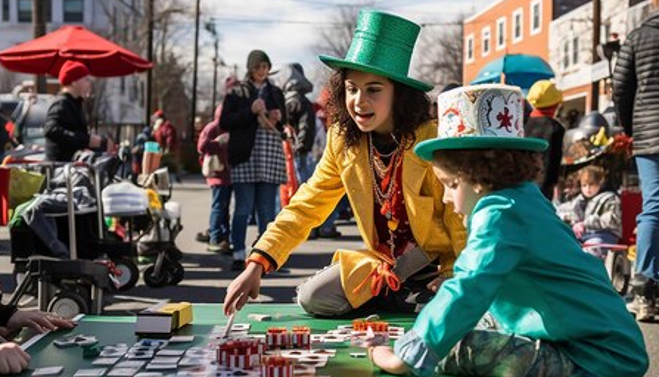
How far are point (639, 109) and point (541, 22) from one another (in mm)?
42127

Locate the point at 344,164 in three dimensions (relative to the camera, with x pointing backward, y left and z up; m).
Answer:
(-4.04, -0.07, 0.11)

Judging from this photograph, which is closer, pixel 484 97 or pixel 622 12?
pixel 484 97

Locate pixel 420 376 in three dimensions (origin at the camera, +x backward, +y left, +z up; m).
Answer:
(-2.57, -0.26, -0.53)

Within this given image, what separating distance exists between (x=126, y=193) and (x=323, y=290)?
4.41 m

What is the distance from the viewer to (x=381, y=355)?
8.77 ft

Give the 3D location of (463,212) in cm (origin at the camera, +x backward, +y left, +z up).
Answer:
(-278, -41, -7)

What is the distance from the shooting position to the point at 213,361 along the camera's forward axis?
287cm

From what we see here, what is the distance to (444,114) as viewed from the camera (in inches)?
112

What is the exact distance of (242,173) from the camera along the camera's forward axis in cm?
835

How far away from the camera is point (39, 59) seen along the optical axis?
9788 mm

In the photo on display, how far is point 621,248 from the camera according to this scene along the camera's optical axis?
6384 millimetres

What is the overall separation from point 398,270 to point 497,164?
139 centimetres

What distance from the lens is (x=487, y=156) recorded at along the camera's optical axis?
2.68m

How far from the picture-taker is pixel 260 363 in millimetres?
2789

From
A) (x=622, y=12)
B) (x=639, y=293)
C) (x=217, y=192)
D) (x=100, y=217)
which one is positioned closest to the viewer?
(x=639, y=293)

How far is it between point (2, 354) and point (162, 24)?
183 ft

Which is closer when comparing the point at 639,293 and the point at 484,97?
the point at 484,97

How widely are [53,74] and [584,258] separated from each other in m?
8.49

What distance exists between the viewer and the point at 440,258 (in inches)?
160

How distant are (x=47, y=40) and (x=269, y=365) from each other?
7.80m

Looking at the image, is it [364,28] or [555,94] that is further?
[555,94]

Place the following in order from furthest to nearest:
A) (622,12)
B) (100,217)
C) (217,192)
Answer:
(622,12) > (217,192) > (100,217)
